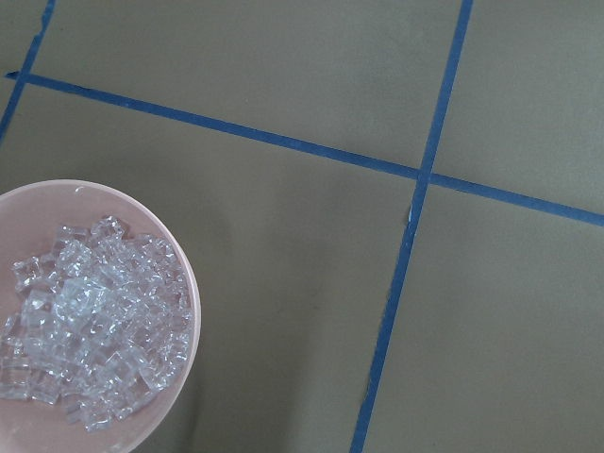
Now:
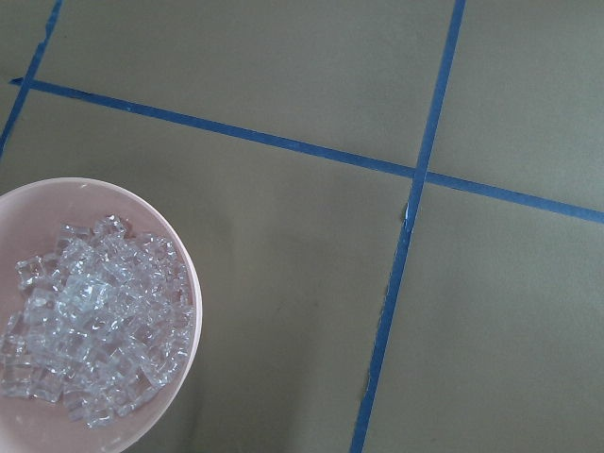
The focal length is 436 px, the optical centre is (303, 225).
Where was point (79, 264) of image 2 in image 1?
[77, 266]
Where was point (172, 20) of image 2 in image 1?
[171, 12]
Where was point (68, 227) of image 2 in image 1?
[65, 228]
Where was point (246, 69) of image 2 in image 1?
[247, 65]
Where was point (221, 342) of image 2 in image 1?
[220, 344]
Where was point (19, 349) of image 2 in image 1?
[16, 351]
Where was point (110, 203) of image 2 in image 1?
[107, 204]
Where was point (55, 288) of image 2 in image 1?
[52, 290]
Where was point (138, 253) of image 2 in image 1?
[136, 255]
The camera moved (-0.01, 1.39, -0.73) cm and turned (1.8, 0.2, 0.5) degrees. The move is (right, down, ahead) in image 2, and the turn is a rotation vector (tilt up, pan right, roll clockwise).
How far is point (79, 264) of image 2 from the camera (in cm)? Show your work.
Same point in image 1: (77, 266)
Lens distortion: small
With the camera's turn undone = (77, 266) rotated by (-1.8, -0.2, -0.5) degrees = (75, 282)
Parallax in y = 282 - 264 = 18 px
Pixels from centre = 282 - 225 = 57 px
Depth = (focal length × move down - pixels from centre × move ahead) / parallax = (436 × 1.39 - 57 × (-0.73)) / 18 = (606.04 - (-41.61)) / 18 = 647.65 / 18 = 36.0 cm
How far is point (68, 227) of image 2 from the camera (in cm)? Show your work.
Same point in image 1: (65, 228)
Lens distortion: small
With the camera's turn undone = (65, 228) rotated by (-1.8, -0.2, -0.5) degrees = (63, 244)
Parallax in y = 244 - 227 = 17 px
Pixels from centre = 244 - 225 = 19 px
Depth = (focal length × move down - pixels from centre × move ahead) / parallax = (436 × 1.39 - 19 × (-0.73)) / 17 = (606.04 - (-13.87)) / 17 = 619.91 / 17 = 36.5 cm
